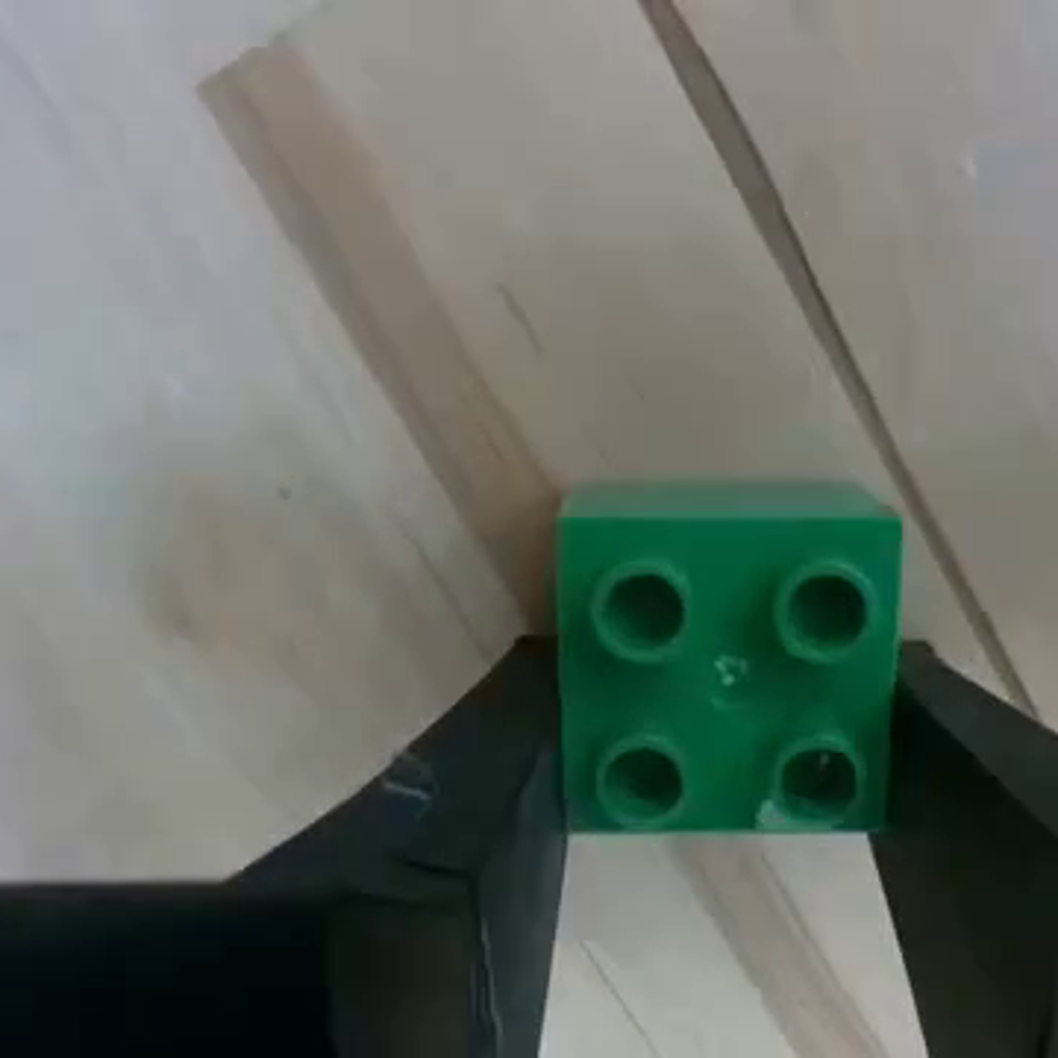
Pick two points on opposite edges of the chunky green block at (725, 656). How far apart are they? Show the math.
True span ~ 3.2 cm
Edges: (559, 656), (894, 656)
Span in the image = 894 - 559 = 335 px
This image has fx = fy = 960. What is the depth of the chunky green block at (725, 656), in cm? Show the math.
Distance = focal length * true span / span in the image = 960 * 3.2 / 335 = 9.2 cm
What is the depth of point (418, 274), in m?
0.10
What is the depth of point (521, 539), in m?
0.11
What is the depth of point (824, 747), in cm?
9.0
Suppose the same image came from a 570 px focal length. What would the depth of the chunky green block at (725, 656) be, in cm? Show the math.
Distance = focal length * true span / span in the image = 570 * 3.2 / 335 = 5.4 cm
